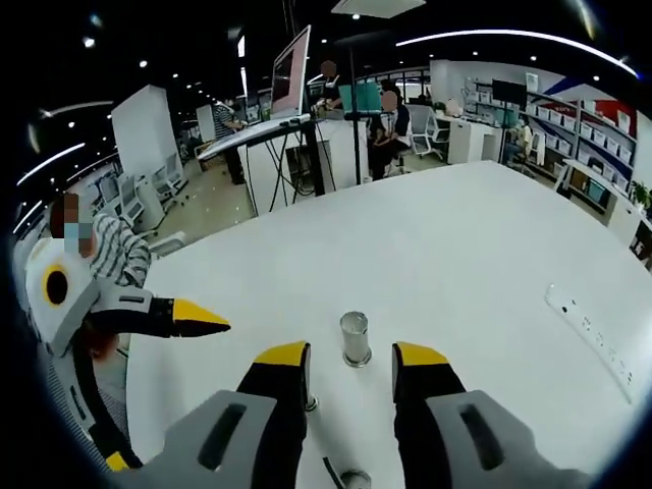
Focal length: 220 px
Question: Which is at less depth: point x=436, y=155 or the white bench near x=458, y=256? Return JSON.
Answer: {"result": "white bench near x=458, y=256"}

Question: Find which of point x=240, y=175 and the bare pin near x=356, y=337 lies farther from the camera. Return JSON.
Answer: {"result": "point x=240, y=175"}

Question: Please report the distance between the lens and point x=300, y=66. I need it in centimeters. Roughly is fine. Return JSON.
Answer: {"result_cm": 35}

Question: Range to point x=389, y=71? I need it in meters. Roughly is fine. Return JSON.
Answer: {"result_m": 3.88}

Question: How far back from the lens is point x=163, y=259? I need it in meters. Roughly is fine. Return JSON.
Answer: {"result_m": 0.35}

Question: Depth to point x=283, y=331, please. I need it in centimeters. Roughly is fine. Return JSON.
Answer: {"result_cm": 21}

